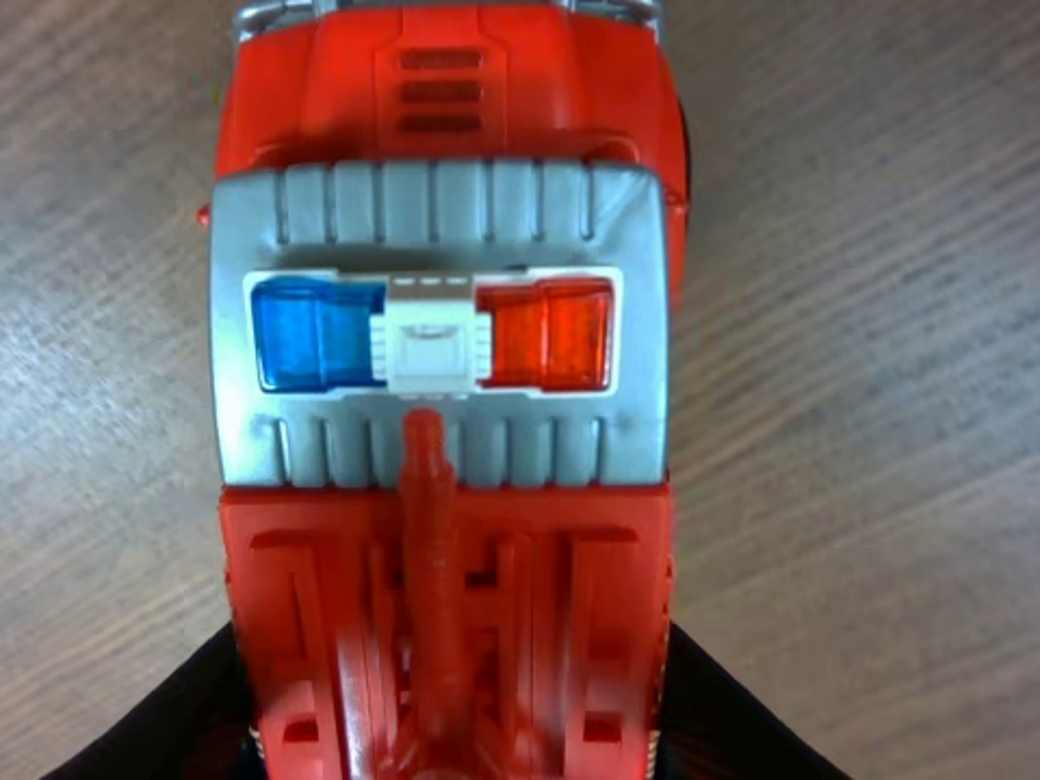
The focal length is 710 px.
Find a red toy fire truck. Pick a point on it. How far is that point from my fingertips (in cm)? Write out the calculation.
Where the fingertips would meet: pixel (453, 645), depth ≈ 9.5 cm
Red toy fire truck: pixel (449, 202), depth ≈ 6.3 cm
Forward = object depth - fingertip depth = 6.3 - 9.5 = -3.2 cm
Right of the fingertips ≈ 0.0 cm
Down from the fingertips ≈ -5.1 cm
Straight-line distance = √(forward² + right² + down²) = √((-3.2)² + 0.0² + (-5.1)²) = 6.0 cm
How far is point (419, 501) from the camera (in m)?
0.064
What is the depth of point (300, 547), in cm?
6.7
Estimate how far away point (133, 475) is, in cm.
14.3
